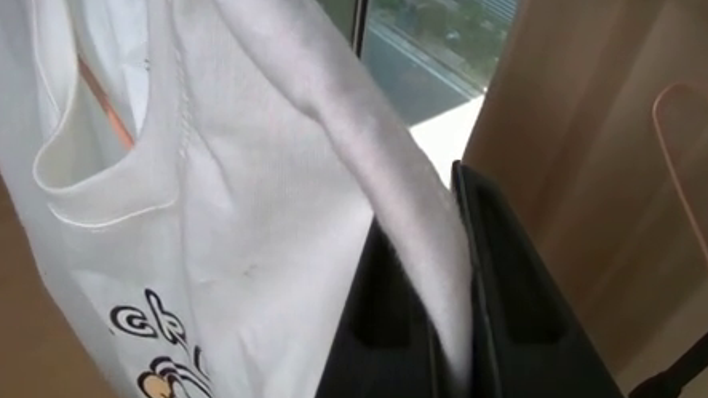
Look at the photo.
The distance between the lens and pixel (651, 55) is 54.1cm.
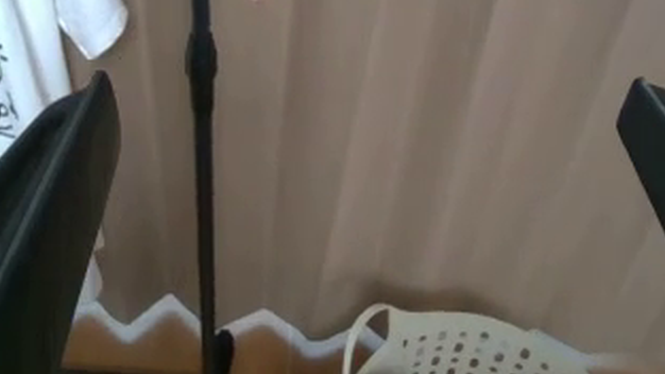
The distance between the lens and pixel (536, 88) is 98.3cm.
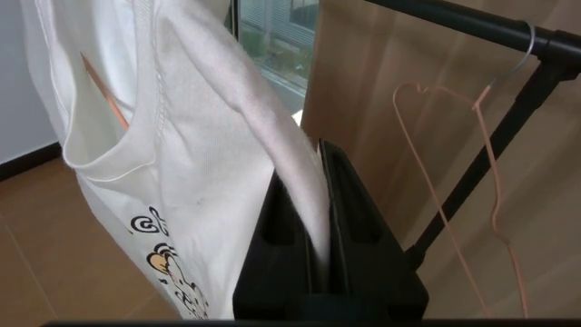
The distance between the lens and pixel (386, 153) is 70.9cm.
